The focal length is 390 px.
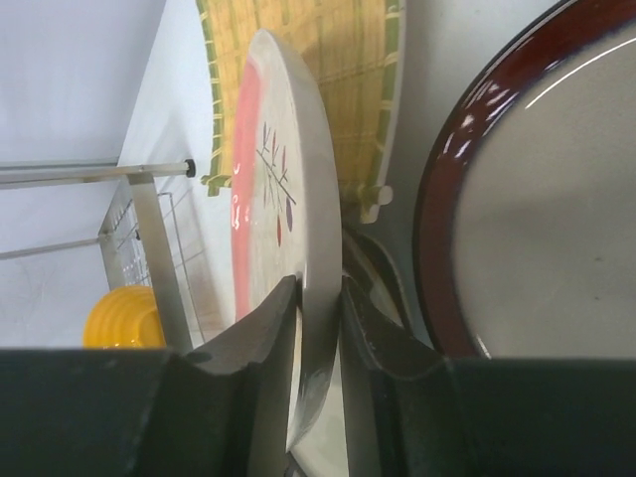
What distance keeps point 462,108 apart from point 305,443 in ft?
0.819

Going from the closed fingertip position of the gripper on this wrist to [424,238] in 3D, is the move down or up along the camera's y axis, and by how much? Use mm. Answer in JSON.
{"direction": "up", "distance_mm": 21}

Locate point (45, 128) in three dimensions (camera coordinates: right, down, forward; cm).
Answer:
(-52.2, -21.9, 73.0)

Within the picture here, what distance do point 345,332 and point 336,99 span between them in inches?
6.64

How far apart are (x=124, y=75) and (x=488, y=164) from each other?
2.156 feet

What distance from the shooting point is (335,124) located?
235 millimetres

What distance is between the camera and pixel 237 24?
0.296m

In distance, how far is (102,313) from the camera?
436 mm

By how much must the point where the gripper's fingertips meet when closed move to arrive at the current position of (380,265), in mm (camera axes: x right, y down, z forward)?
(33, -6, 50)

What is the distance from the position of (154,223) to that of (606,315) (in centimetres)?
45.3

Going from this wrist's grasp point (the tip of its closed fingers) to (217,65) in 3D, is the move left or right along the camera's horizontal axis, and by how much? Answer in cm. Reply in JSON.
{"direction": "left", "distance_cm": 8.5}

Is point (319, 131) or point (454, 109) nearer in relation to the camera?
point (319, 131)

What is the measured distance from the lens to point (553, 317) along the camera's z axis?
16.3cm

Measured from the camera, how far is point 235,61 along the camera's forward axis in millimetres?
306

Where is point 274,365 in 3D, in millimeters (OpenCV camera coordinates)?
(-8, 21, 68)

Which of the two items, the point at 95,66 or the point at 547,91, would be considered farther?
the point at 95,66

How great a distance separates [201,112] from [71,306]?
24.27 inches

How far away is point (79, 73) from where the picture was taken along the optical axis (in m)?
0.609

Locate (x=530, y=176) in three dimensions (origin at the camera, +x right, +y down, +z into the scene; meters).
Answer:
(0.089, -0.028, 0.162)

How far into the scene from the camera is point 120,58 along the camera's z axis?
59.7 cm

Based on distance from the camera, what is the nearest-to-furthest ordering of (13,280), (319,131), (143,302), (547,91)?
(319,131) → (547,91) → (143,302) → (13,280)

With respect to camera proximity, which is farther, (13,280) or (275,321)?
(13,280)

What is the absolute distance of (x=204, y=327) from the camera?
56.7 cm

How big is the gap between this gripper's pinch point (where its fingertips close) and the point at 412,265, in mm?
82

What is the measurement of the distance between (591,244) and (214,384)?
15.8cm

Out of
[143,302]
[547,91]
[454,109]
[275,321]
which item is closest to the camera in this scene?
[275,321]

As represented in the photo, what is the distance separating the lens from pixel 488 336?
0.617 feet
